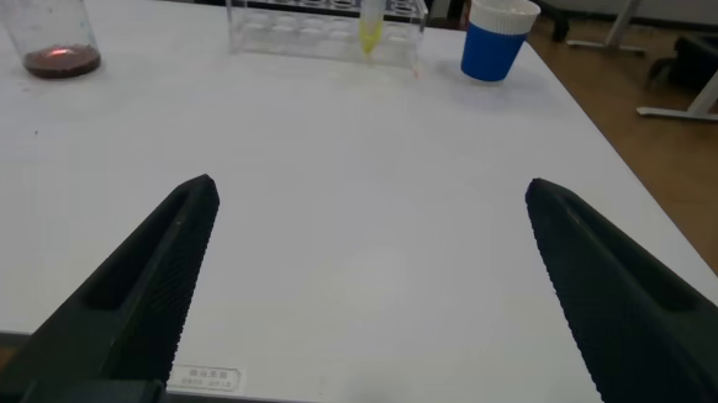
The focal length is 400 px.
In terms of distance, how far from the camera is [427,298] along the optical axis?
0.863ft

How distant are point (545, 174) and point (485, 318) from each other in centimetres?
18.6

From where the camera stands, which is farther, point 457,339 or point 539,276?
point 539,276

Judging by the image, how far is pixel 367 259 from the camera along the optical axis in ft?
0.926

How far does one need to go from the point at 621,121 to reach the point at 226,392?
93.13 inches

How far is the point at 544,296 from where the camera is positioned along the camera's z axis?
275 mm

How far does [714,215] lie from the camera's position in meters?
1.566

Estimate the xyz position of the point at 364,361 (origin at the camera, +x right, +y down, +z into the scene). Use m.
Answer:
(0.003, 0.091, 0.226)

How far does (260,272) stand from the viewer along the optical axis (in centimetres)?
26.2

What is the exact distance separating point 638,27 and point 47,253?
4.095 meters

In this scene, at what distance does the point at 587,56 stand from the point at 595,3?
887 mm

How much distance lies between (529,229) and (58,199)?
36.4 cm

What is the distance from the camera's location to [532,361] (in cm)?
23.9

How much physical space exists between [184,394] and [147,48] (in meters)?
0.450

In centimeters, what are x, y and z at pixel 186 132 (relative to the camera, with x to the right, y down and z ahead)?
(-16.2, -6.5, 37.0)

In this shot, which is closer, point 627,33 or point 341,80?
point 341,80

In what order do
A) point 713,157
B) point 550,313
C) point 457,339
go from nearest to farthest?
point 457,339, point 550,313, point 713,157

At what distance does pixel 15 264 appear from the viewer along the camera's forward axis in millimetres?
244

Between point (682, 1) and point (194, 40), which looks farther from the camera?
point (682, 1)

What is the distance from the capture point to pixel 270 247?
11.01 inches

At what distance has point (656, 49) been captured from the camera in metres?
2.896

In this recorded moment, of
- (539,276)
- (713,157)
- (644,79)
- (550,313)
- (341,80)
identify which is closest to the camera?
(550,313)

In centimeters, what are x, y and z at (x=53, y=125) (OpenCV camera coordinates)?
(-28.2, -7.1, 35.6)
